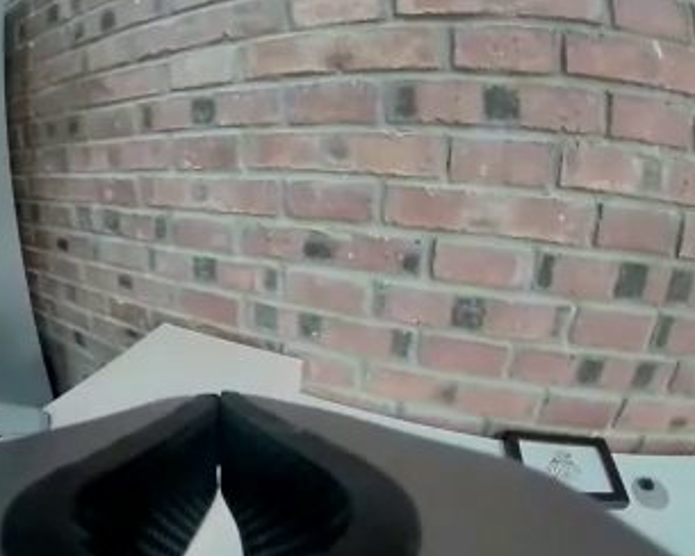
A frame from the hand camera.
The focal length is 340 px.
(1) Which of the point at (x=306, y=87) and the point at (x=345, y=333) is the camera farther from?
Solution: the point at (x=345, y=333)
(2) How far back from the lens is the point at (x=201, y=299)?
Solution: roughly 506mm
(3) Where in the image can you see the brick wall?
Solution: (x=516, y=64)
